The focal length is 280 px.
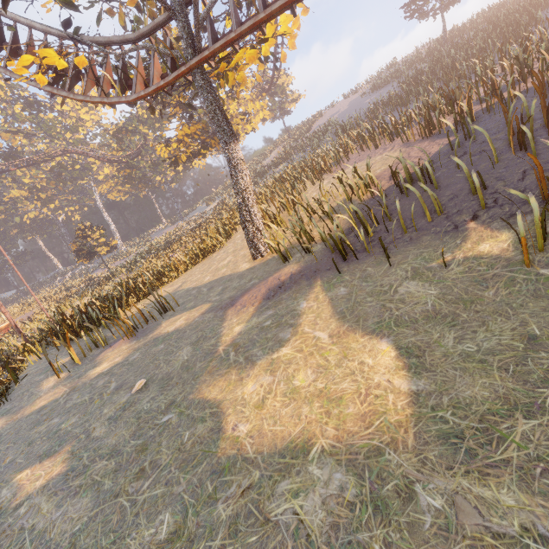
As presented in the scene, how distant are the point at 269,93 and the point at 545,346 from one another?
52118 mm

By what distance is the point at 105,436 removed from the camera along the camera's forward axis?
4.51 meters

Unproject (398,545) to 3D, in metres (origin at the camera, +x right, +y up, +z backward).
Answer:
(0.86, -1.89, -1.93)

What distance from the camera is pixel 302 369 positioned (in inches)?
161

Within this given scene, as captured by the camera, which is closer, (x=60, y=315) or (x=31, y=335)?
(x=60, y=315)

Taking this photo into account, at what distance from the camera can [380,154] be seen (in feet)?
44.2

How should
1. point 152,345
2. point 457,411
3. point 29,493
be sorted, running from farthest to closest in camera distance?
point 152,345 → point 29,493 → point 457,411

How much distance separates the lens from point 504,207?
513cm

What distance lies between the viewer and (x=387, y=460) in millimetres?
2473

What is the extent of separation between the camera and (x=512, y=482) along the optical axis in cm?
200

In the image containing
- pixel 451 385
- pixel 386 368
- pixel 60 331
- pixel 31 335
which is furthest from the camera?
pixel 31 335

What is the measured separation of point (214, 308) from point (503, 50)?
22251mm

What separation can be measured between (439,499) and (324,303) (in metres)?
3.74

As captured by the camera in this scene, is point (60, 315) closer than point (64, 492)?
No

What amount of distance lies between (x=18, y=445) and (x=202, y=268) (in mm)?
9721

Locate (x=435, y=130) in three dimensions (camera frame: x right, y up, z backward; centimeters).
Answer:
(676, 607, -1161)

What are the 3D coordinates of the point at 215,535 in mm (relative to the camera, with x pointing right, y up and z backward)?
(-520, -2310, -2451)

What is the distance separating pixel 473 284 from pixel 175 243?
2725cm

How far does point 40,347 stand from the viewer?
11.7 metres

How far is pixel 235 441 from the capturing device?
3344 mm

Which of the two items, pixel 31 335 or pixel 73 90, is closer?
pixel 73 90

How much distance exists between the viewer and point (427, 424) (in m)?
2.63

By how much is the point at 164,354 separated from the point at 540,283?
7.19m
